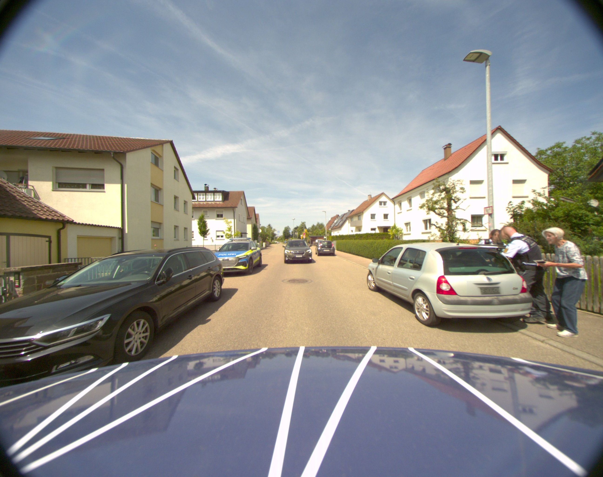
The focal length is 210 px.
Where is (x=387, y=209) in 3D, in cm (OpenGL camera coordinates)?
(1656, 614, -4123)

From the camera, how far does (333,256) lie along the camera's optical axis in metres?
19.6

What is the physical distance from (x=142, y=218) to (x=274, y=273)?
10.2m

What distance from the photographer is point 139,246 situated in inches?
529

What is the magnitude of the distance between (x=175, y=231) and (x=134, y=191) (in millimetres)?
6976

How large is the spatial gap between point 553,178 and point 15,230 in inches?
1934

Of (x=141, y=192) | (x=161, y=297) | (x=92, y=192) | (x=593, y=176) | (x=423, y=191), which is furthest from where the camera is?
(x=423, y=191)

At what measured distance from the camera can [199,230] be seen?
30.1 m

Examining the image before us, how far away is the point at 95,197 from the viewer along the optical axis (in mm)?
11951

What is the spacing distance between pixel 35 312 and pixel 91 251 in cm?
1067

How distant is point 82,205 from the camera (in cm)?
1184

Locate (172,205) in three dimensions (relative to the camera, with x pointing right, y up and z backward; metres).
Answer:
(-11.30, 3.08, -18.40)

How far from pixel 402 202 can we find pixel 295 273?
21.5m

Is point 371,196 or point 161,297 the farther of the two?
point 371,196

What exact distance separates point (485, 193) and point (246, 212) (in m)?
32.9

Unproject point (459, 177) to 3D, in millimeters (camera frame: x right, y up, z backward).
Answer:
(13492, 5475, -18222)

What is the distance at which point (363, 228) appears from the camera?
135 ft

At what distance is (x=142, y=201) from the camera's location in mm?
13888

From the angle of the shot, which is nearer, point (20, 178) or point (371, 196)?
point (20, 178)

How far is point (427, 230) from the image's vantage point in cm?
2181

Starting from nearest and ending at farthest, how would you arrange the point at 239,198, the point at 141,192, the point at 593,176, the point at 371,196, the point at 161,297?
the point at 161,297 → the point at 593,176 → the point at 141,192 → the point at 239,198 → the point at 371,196

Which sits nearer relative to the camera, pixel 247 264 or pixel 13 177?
pixel 247 264

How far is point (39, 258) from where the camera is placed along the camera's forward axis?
7.97 meters
